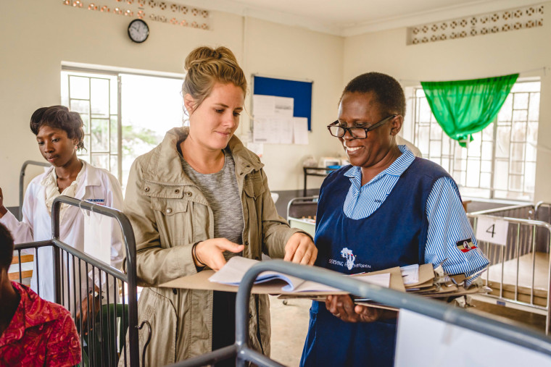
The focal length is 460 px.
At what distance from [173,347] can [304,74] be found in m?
5.10

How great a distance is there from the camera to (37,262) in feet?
5.60

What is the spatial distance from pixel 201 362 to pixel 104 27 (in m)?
4.24

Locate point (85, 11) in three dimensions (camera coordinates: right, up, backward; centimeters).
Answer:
(-173, 157, -418)

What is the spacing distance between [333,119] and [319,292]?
5.62m

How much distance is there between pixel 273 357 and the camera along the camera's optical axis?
3.03 metres

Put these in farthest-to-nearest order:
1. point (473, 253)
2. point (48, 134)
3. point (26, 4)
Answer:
point (26, 4) → point (48, 134) → point (473, 253)

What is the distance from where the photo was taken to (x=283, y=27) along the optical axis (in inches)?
223

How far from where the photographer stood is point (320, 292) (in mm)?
900

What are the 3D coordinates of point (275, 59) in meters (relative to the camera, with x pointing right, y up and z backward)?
(0.00, 1.52, -5.63)

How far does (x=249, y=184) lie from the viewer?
1.41 metres

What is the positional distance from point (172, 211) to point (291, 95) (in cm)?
472

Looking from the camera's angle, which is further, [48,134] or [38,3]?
[38,3]

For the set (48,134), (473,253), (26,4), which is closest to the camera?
(473,253)

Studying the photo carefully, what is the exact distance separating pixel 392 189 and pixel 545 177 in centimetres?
419

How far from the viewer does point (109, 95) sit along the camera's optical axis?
4.55m

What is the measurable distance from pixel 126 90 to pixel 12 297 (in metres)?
4.11

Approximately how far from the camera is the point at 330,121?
20.4ft

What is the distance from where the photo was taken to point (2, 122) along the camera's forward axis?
3.84 m

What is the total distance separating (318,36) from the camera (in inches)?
238

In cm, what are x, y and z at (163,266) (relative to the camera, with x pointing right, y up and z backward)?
(-28, -21, -116)

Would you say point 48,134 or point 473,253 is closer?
point 473,253

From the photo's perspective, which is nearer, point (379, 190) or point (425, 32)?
point (379, 190)
